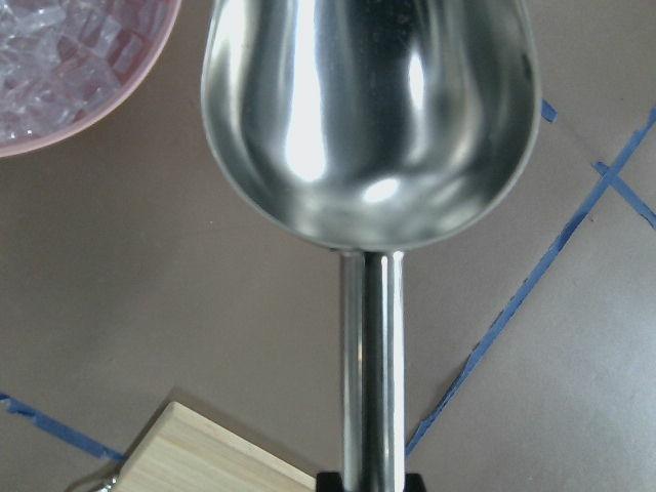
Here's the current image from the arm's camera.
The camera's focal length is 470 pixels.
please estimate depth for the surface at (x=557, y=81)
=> 36.8 cm
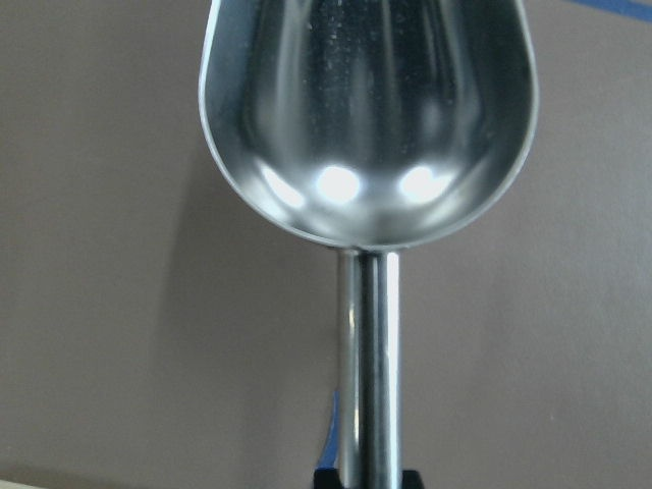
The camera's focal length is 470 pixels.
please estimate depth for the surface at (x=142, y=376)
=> 25.9 cm
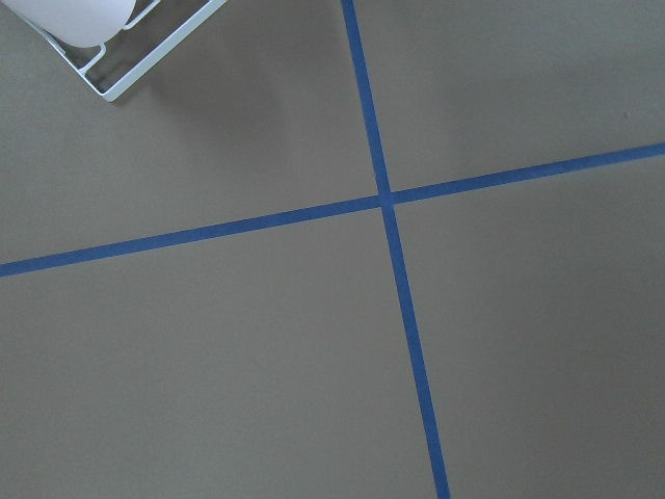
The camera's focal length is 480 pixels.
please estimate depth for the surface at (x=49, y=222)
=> 38.1 cm
